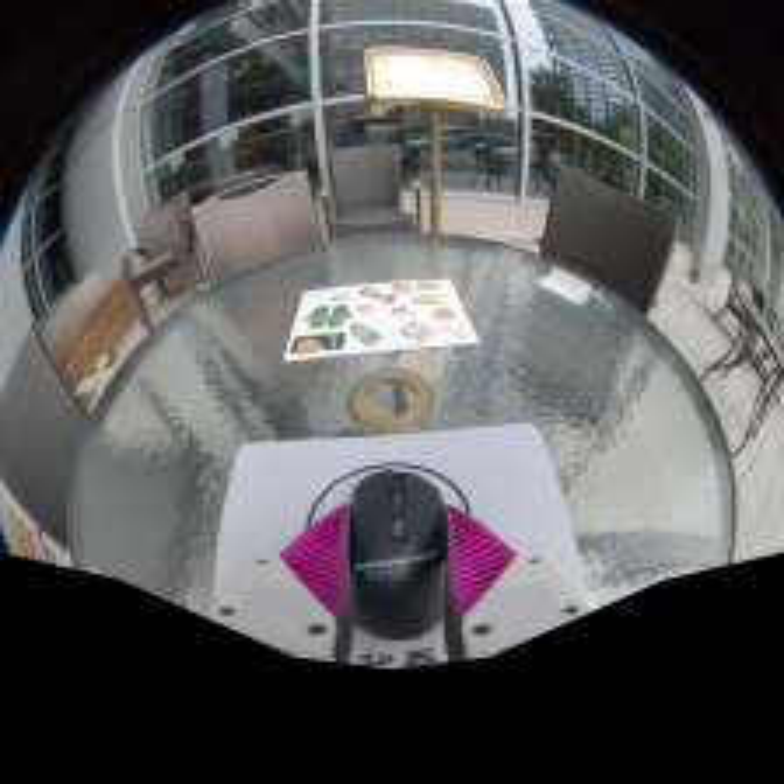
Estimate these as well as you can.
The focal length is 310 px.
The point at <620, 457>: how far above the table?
0.0 inches.

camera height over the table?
8.3 inches.

